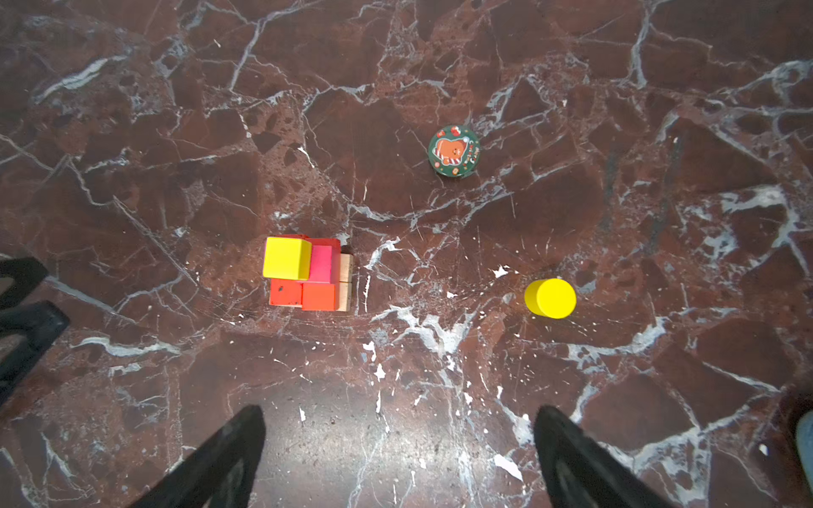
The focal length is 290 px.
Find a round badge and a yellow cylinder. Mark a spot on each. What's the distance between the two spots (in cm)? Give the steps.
Round badge: pixel (453, 150), depth ≈ 27.5 cm
Yellow cylinder: pixel (548, 295), depth ≈ 23.2 cm
Gap in the image plane ≈ 14.2 cm
Depth gap = 27.5 - 23.2 = 4.3 cm
Distance = √(gap in the image plane² + depth gap²) = √(14.2² + 4.3²) = 14.8 cm
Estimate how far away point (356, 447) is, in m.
0.264
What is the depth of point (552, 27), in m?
0.286
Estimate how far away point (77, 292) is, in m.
0.310
